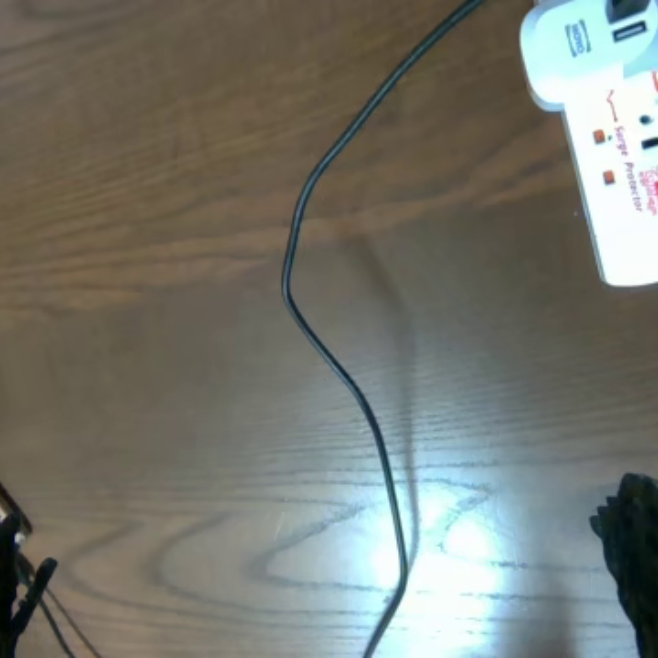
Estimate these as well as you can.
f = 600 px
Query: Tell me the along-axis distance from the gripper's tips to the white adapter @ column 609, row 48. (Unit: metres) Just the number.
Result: 0.235
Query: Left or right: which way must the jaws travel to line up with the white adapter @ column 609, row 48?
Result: right
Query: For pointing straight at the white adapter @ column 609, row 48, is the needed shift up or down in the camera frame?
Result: up
